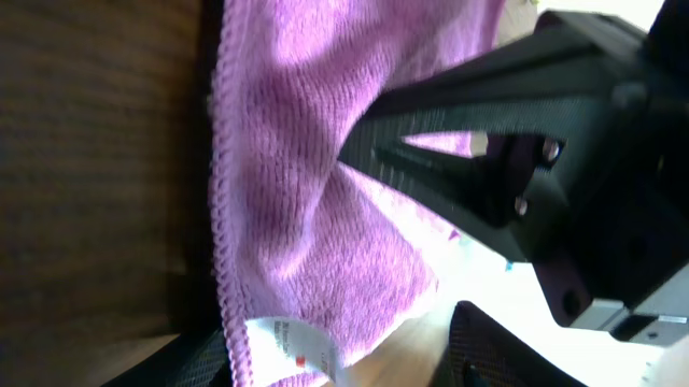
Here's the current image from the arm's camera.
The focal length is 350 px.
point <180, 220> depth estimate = 3.1 inches.
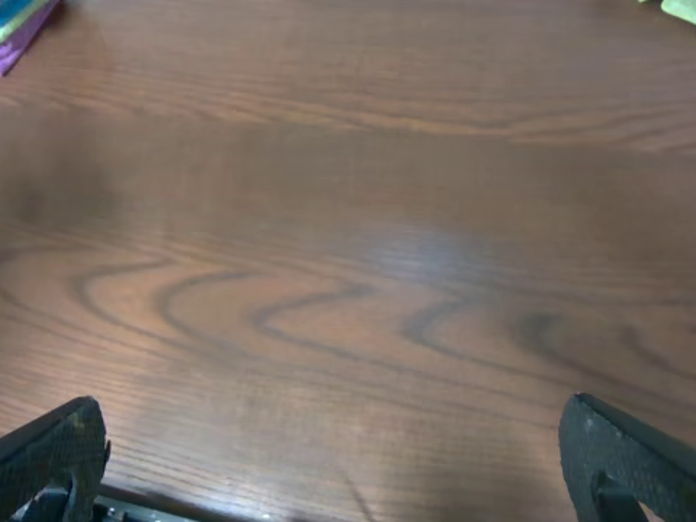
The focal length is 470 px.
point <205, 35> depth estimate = 23.3 inches.
